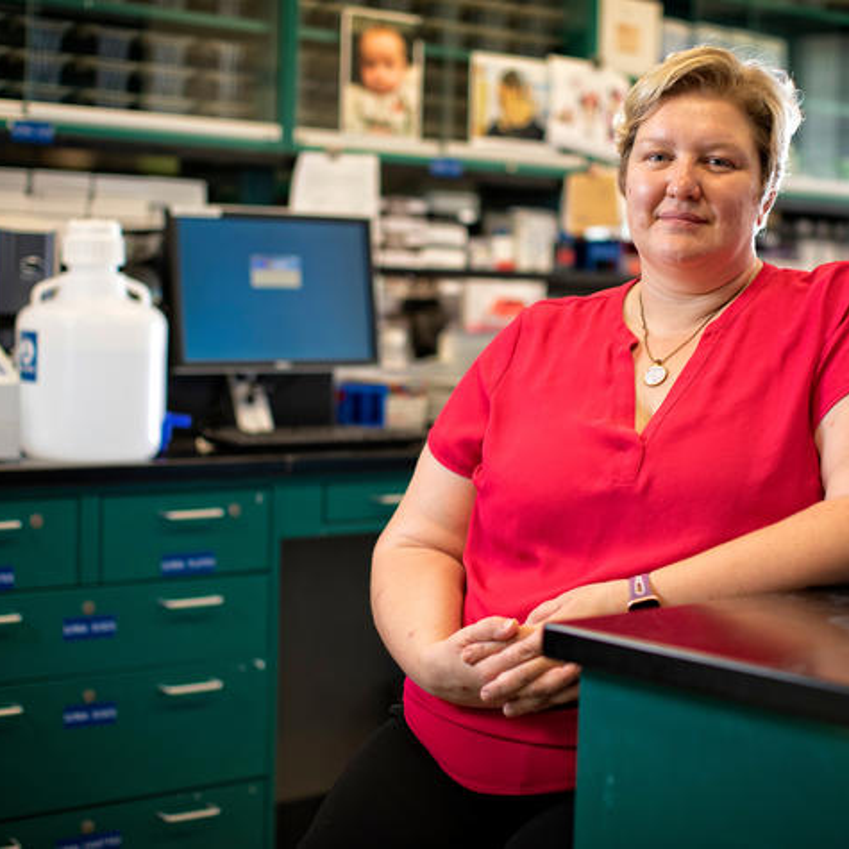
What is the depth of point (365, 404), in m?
3.549
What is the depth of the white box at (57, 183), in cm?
343.2
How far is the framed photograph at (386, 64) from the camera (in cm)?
407.8
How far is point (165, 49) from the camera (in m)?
3.766
